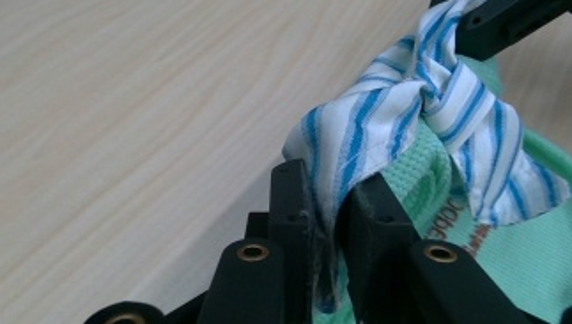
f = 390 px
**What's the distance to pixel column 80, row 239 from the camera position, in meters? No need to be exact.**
0.20 m

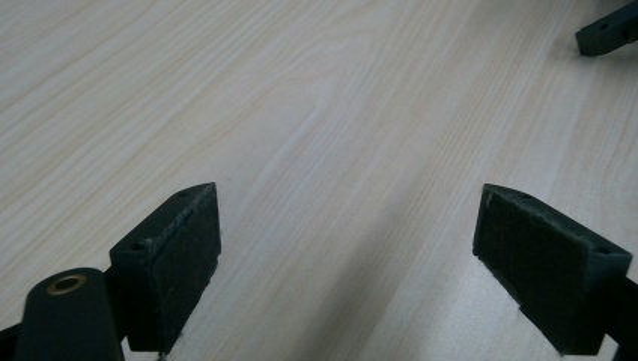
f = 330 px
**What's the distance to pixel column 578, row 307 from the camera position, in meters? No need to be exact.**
0.06 m

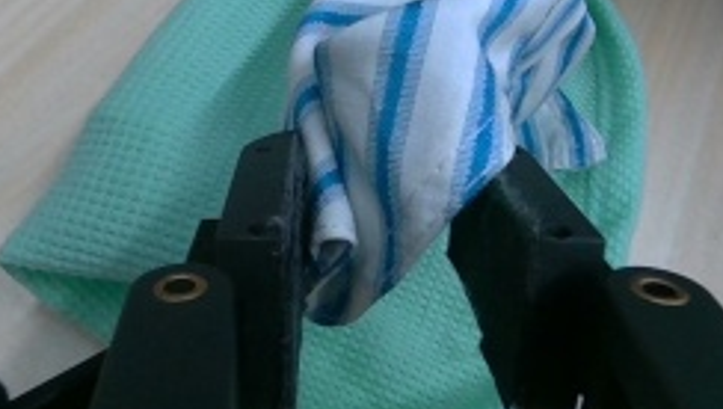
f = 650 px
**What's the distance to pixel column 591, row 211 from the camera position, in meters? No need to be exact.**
0.18 m

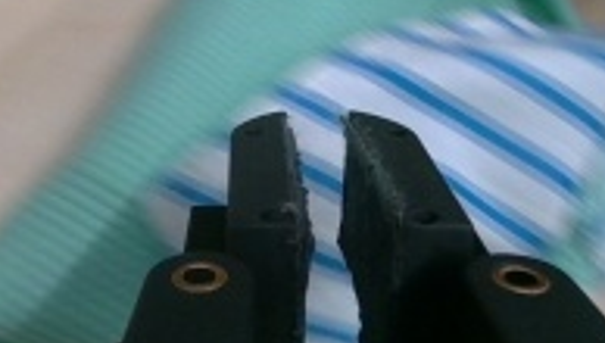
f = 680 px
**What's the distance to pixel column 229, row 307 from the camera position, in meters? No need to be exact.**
0.06 m

